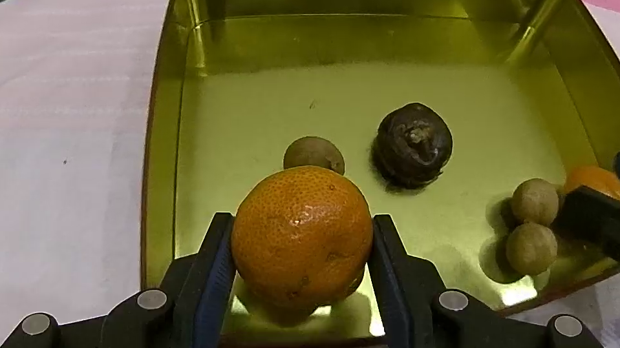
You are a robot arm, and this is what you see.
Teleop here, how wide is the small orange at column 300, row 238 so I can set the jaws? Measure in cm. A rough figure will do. Approximately 4 cm.
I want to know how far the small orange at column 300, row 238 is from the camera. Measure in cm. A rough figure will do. Approximately 10 cm.
